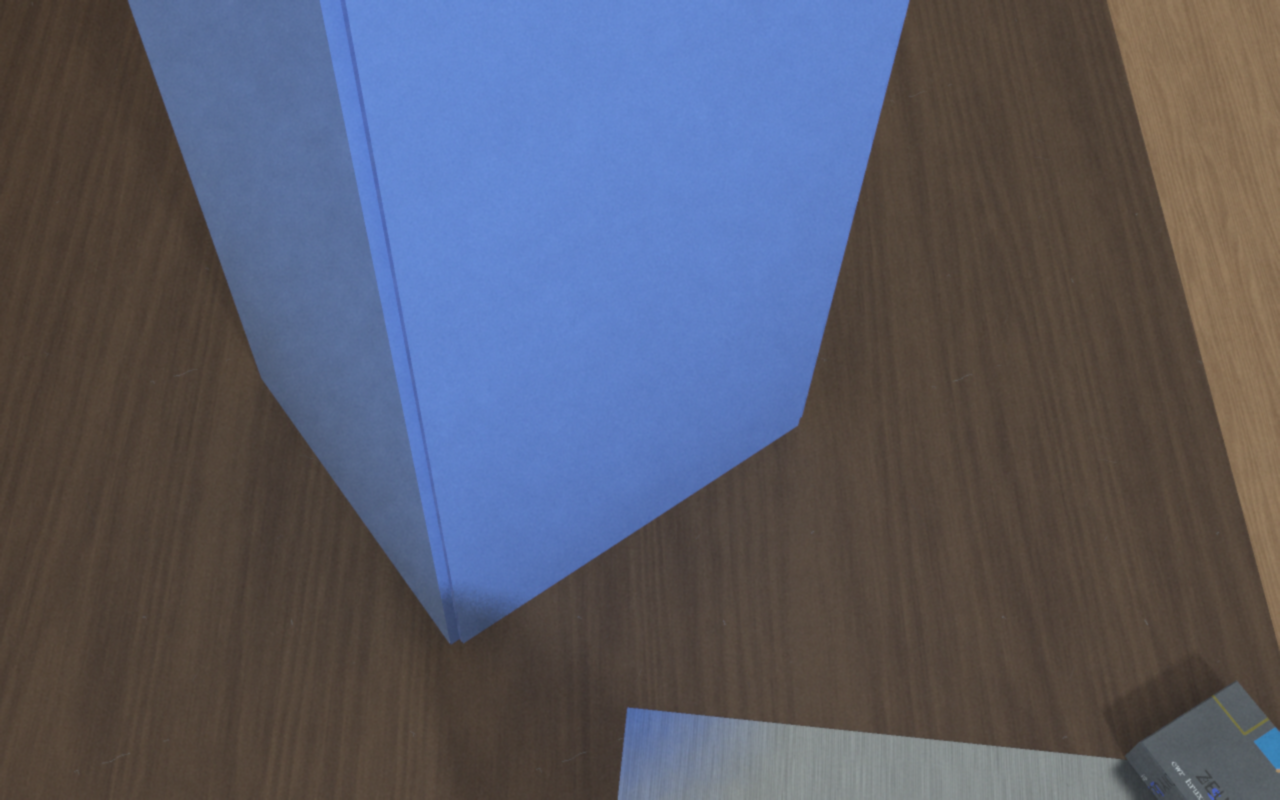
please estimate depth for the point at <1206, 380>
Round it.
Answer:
It's about 93 cm away.
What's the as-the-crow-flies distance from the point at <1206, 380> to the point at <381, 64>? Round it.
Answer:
I'd say 68 cm.
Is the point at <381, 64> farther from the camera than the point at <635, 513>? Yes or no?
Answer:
No.
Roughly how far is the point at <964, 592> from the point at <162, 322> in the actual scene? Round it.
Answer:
It comes to 54 cm.
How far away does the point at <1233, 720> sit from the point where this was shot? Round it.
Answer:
About 78 cm.
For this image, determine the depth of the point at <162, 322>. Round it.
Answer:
Roughly 93 cm from the viewpoint.
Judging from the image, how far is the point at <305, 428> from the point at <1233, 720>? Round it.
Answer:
I get 56 cm.
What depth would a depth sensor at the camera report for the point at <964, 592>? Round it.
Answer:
Maybe 85 cm.
